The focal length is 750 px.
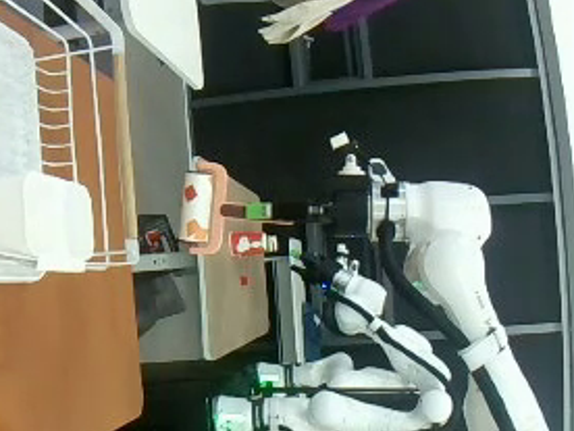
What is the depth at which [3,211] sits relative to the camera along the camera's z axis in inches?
28.60

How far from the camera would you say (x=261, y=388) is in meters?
2.39

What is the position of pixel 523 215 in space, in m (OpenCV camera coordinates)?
(1.379, -0.026, 4.277)

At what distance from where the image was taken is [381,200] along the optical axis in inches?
42.57

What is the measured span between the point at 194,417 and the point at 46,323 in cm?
117.1

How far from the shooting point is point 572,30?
4.03m

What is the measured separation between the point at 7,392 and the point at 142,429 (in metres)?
1.36

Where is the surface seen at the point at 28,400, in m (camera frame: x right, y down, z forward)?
(-0.308, 0.217, 0.842)

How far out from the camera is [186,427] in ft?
6.64

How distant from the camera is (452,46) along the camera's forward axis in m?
4.35

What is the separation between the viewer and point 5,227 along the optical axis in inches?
28.56

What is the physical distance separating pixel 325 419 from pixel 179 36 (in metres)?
1.14

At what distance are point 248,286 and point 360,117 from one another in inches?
79.10

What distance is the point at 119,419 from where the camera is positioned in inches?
45.43

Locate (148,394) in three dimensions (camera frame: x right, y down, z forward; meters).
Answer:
(-0.396, 0.512, 2.100)

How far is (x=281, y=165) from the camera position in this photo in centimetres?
444.0
